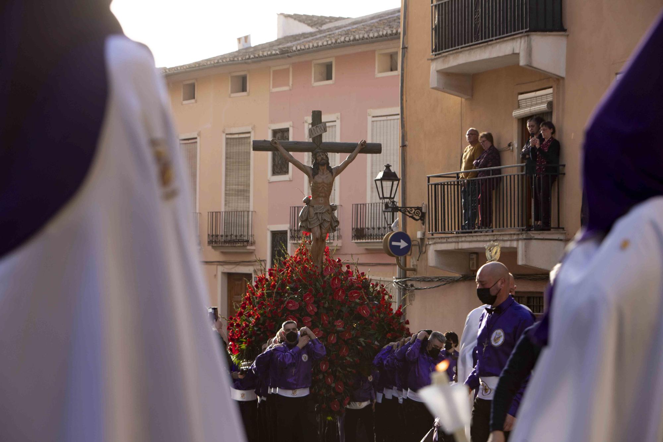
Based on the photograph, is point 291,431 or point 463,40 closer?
point 291,431

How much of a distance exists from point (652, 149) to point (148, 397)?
4.05 ft

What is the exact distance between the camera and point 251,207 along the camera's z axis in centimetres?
3319

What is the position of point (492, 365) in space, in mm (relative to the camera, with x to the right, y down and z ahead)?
(1086, 977, 6949)

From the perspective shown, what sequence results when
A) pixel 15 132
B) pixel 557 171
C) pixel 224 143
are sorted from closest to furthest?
pixel 15 132 → pixel 557 171 → pixel 224 143

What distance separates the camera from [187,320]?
1.85m

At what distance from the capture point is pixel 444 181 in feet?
66.7

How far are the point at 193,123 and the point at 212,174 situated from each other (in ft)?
6.91

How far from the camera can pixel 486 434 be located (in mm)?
7180

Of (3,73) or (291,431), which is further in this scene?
(291,431)

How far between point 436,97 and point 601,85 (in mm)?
4418

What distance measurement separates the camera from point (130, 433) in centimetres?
177

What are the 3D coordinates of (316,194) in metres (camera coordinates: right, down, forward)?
(-0.19, -0.33, 12.67)

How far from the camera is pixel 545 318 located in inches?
107

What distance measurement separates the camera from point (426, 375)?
11164mm

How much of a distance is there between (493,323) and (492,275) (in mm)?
334

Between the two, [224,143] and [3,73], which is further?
[224,143]

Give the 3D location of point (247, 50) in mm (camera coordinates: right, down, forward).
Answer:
(-2978, -6026, 36281)

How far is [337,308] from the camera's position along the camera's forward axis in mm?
11234

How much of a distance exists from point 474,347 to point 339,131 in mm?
23654

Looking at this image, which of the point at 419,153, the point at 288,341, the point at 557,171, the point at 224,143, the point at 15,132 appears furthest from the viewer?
the point at 224,143

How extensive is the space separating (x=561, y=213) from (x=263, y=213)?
16.3 m

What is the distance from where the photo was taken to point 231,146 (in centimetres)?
3378
